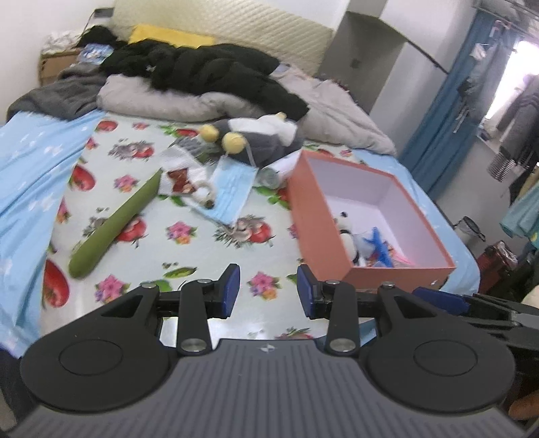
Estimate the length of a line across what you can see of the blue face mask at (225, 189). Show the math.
Physical size ≈ 8.5 cm
Endpoints: (213, 184), (246, 199)
Apparent size = √((246 − 213)² + (199 − 184)²) = 36 px
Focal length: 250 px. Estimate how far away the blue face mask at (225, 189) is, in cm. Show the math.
Distance from the camera = focal length × physical size / apparent size = 250 × 8.5 / 36 = 59.0 cm
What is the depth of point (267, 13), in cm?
156.9
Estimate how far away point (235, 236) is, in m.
0.49
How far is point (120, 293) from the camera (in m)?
0.32
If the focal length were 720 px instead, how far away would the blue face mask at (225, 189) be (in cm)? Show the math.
Distance from the camera = focal length × physical size / apparent size = 720 × 8.5 / 36 = 170.0 cm
